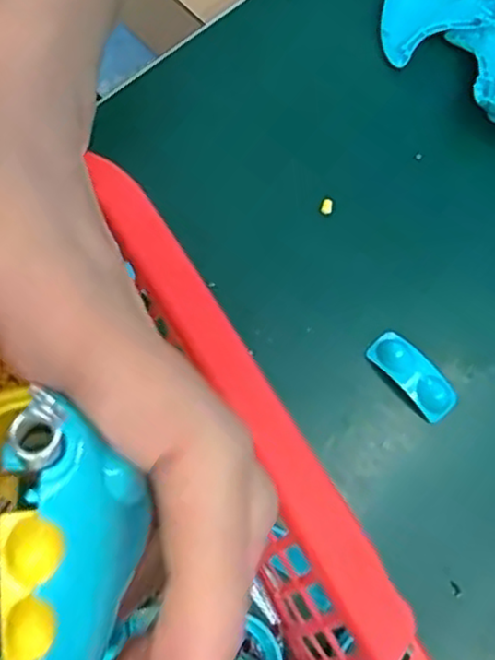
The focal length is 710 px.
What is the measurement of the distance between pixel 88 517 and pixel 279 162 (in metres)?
0.20

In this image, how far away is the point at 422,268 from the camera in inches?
11.41

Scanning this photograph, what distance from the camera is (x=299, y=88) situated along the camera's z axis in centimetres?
29.1

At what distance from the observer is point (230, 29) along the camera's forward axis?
0.952ft

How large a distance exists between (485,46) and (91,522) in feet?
0.87

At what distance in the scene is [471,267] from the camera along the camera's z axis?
0.29 meters

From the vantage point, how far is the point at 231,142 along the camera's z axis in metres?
0.29

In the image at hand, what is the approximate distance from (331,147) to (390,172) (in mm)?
26

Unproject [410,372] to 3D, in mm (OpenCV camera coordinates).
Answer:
(56, 13, 260)

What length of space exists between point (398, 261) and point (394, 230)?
12mm

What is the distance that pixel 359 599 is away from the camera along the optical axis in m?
0.17

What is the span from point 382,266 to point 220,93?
9.7 cm

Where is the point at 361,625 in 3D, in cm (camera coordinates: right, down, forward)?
(2.5, 6.3, 17.3)

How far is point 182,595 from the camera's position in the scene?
0.375 ft

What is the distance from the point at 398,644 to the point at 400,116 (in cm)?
20.0

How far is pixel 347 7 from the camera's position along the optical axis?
0.29 metres

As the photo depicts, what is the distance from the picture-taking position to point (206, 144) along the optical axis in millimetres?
291

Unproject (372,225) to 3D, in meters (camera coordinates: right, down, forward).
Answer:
(0.050, -0.044, 0.288)
